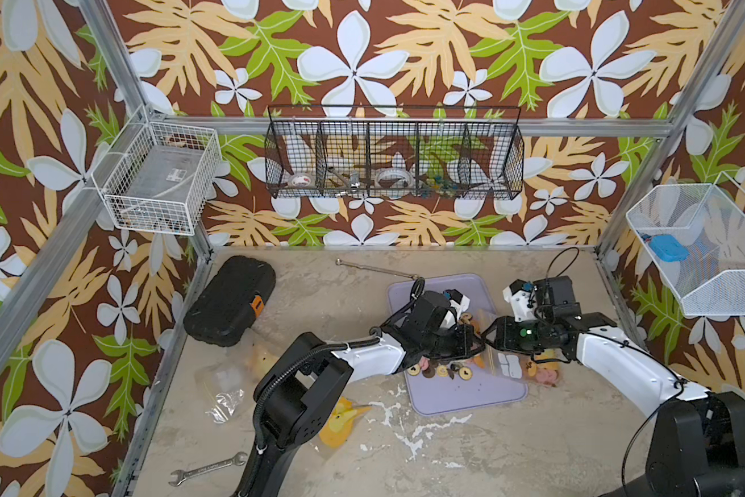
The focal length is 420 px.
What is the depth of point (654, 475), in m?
0.488
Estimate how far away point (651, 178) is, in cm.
104.9
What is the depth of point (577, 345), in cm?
64.1
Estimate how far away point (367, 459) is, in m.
0.858
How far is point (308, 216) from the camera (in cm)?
119.1
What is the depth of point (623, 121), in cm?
95.9
